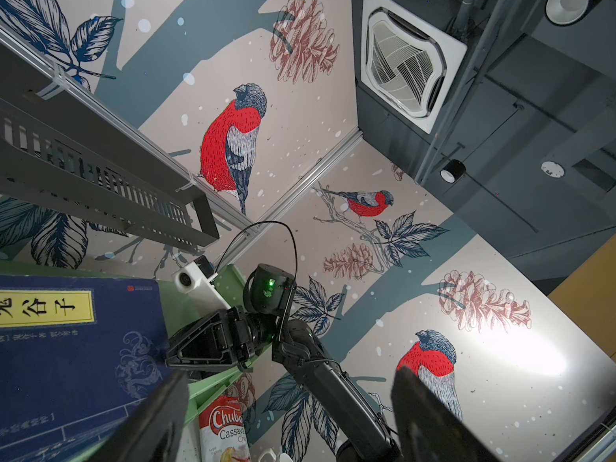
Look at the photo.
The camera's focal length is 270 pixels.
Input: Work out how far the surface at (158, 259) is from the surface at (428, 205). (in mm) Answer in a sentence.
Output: It comes to 855 millimetres.
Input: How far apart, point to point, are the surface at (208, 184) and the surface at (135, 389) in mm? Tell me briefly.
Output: ~513 millimetres
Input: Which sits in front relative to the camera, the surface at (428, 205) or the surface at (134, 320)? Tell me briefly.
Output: Closer: the surface at (134, 320)
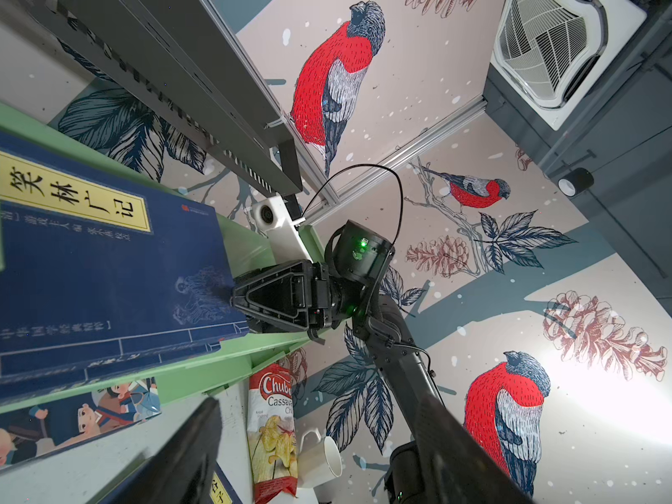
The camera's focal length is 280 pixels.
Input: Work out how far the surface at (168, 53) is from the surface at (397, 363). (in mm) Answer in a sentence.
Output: It comes to 383 millimetres.
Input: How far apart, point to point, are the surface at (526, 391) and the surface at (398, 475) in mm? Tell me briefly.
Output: ~465 millimetres
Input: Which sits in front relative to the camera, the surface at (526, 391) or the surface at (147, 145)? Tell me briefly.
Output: Closer: the surface at (147, 145)
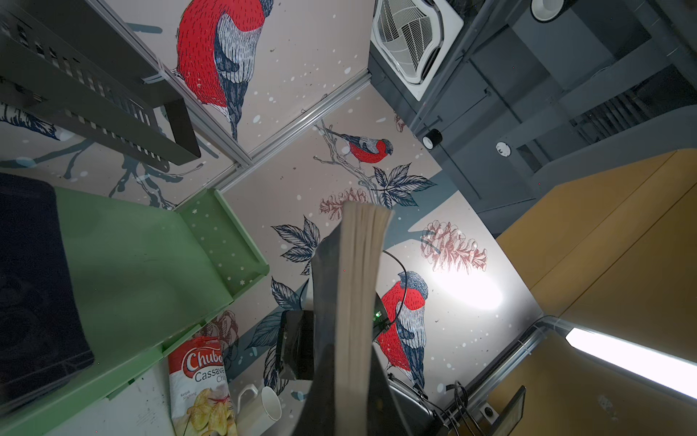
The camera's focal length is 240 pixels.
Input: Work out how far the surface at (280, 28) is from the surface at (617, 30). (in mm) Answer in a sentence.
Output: It comes to 1917 millimetres.
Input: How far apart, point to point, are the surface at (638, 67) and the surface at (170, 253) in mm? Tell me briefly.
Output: ~2126 millimetres
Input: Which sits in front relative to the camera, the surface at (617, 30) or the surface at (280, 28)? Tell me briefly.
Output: Closer: the surface at (280, 28)
